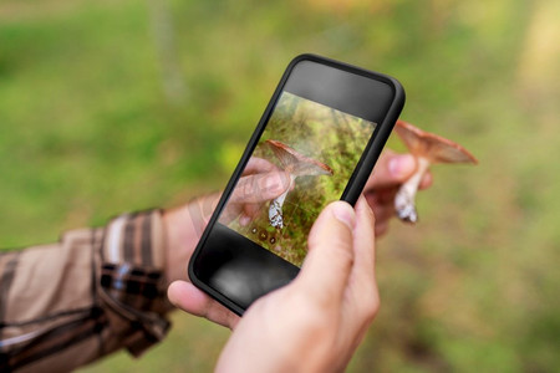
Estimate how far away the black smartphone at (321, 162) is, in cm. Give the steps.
Edges: (359, 67), (235, 314)
True size across the line of sight ≈ 15.5 cm
Size in the image = √((359 - 235)² + (314 - 67)²) = 276 px
Focal length ≈ 720 px
Depth = focal length × true size / size in the image = 720 × 15.5 / 276 = 40.4 cm
